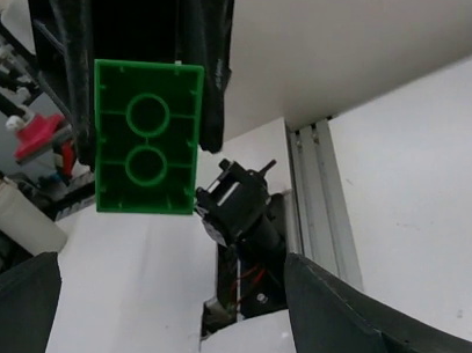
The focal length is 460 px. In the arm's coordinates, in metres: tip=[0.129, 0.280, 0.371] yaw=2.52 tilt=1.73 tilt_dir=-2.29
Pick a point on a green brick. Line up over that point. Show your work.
Green brick: at (149, 102)
Where the gripper would land: below the picture
Gap right in the picture ≈ 0.019 m
Gap up in the picture ≈ 0.021 m
Picture right, in the arm's axes = (cos(yaw), sin(yaw)) = (cos(2.52), sin(2.52)) = (-0.813, 0.582)
Picture up, in the arm's axes = (-sin(yaw), cos(yaw)) = (-0.582, -0.813)
Move = gap right * picture right + gap up * picture up = 0.019 * (-0.813, 0.582) + 0.021 * (-0.582, -0.813) = (-0.028, -0.006) m
New position = tip + move = (0.129, 0.280) + (-0.028, -0.006) = (0.101, 0.274) m
Length of the move = sqrt((-0.028)^2 + (-0.006)^2) = 0.029 m
Lined up to begin with (within 0.02 m)? 0.029 >= 0.02, so no
